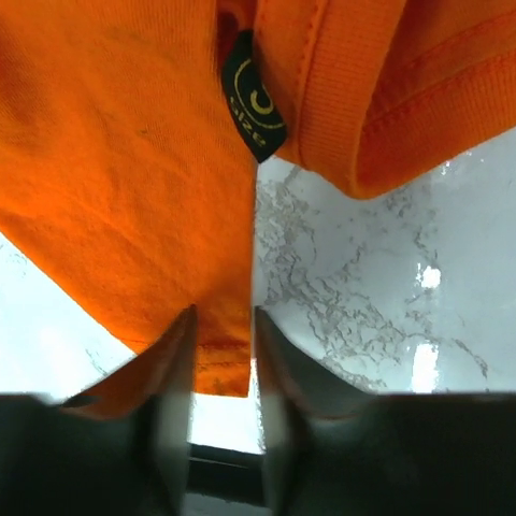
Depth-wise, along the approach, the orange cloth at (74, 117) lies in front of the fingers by 23 millimetres.
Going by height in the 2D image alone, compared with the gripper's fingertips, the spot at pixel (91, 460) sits lower.
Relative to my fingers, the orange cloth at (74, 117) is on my left.
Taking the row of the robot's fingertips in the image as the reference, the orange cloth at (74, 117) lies above it.
